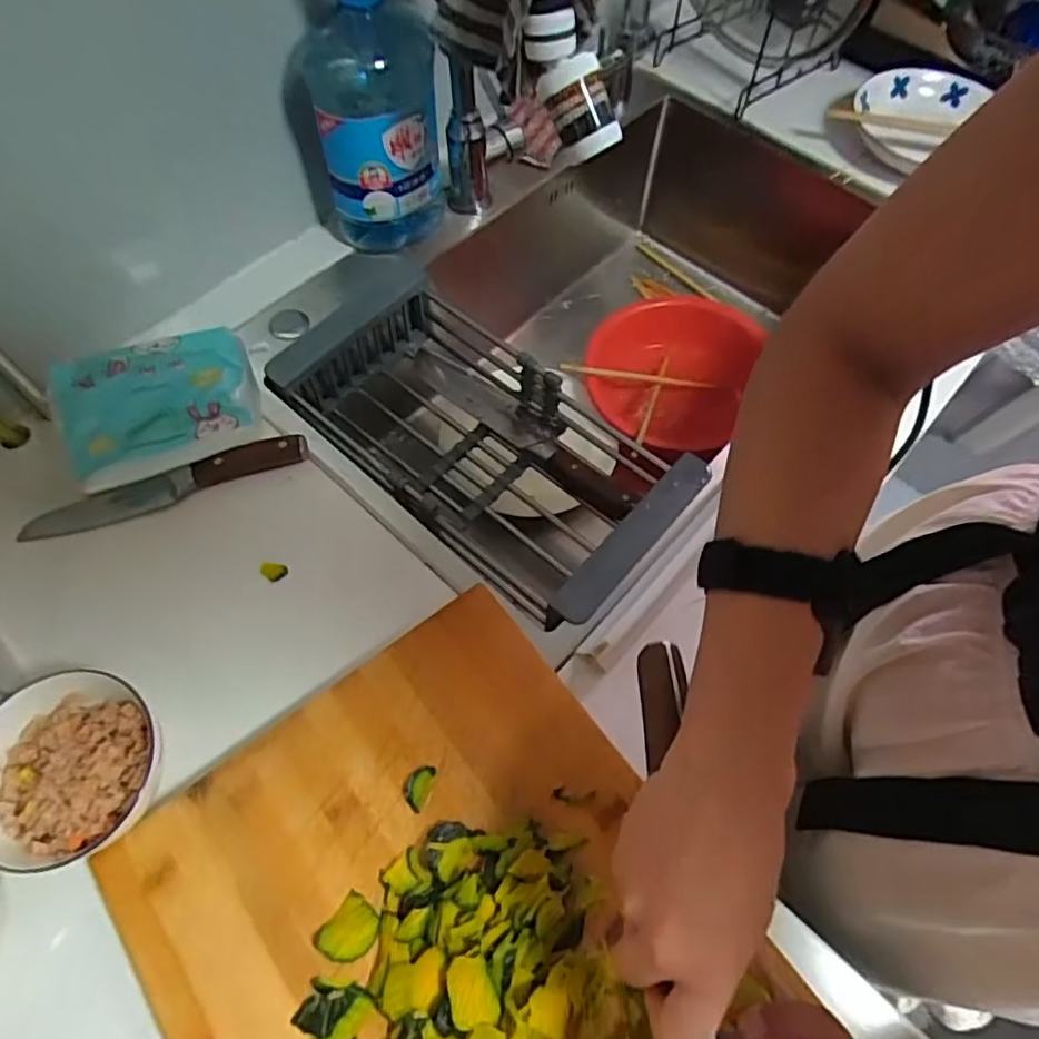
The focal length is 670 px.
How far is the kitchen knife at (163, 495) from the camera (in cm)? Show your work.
Edge pixels: (16, 539), (306, 444)
Real size parallel to the image plane ≈ 24.8 cm
Size in pixels = √((306 − 16)² + (539 − 444)²) = 305 px
Depth = focal length × real size / size in pixels = 670 × 24.8 / 305 = 54.5 cm
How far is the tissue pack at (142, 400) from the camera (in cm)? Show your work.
Edge pixels: (60, 435), (253, 370)
Real size parallel to the image plane ≈ 16.5 cm
Size in pixels = √((253 − 60)² + (435 − 370)²) = 204 px
Depth = focal length × real size / size in pixels = 670 × 16.5 / 204 = 54.2 cm
